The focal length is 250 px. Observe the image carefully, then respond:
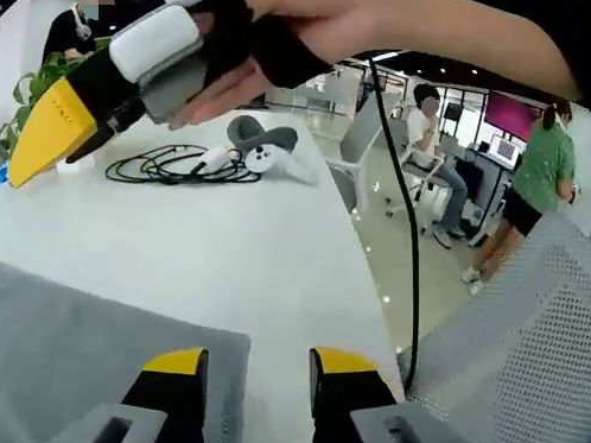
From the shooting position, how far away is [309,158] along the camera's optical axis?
2.028 feet

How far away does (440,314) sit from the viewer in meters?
1.33

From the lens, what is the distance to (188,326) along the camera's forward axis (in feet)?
0.55

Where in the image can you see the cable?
[177,165]

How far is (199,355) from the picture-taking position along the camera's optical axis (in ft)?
0.31

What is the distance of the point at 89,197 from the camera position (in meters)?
0.31

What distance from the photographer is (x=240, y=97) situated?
5.51 inches

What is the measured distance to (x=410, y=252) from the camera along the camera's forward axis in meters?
1.88

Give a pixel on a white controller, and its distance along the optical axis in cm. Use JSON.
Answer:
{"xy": [266, 158], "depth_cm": 44.3}

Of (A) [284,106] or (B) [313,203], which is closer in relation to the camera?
(B) [313,203]

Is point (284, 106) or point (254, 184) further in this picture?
point (284, 106)

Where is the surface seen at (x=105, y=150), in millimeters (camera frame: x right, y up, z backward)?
(-511, 207, -522)

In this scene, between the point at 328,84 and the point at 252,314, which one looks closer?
the point at 252,314

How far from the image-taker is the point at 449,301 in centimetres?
143.7

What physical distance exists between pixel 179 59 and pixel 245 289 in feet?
0.62

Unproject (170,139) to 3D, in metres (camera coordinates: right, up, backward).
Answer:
(-0.361, 0.247, -0.647)

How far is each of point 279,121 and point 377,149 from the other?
429.6 centimetres

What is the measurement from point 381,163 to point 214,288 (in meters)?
4.24

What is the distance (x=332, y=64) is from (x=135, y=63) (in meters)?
0.11

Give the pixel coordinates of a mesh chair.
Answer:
[527, 350]
